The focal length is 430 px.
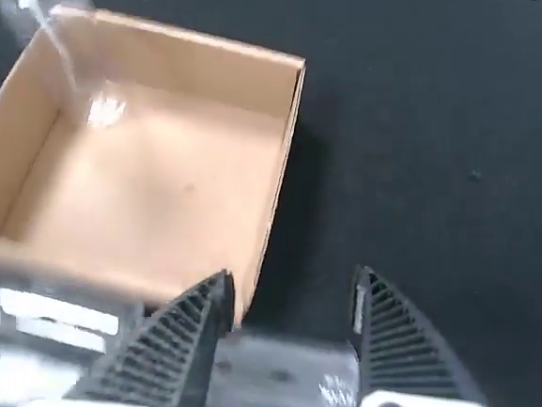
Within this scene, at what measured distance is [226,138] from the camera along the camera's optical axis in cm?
26.9

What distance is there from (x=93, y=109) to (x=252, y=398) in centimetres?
19.5

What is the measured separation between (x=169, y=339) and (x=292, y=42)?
242 mm

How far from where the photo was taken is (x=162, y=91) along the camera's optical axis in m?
0.276

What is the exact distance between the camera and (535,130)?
282 mm

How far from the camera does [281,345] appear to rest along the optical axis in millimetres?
212

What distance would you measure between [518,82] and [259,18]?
0.181 m

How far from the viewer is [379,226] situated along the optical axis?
0.852 feet

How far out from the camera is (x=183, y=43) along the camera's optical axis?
0.237 meters

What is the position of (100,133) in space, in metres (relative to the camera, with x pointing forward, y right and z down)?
(0.266, -0.106, -0.044)

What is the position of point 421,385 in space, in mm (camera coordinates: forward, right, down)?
(82, 29, 35)

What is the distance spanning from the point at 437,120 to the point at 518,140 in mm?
54

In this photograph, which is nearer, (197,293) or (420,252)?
(197,293)

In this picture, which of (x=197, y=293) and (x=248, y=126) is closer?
(x=197, y=293)

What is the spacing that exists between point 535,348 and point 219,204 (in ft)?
0.658

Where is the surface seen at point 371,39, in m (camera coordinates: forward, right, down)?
(0.297, 0.069, -0.113)

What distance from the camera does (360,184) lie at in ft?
0.874

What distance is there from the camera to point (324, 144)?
273 millimetres

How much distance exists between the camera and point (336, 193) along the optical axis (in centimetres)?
26.4

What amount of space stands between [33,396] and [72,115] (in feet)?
0.534
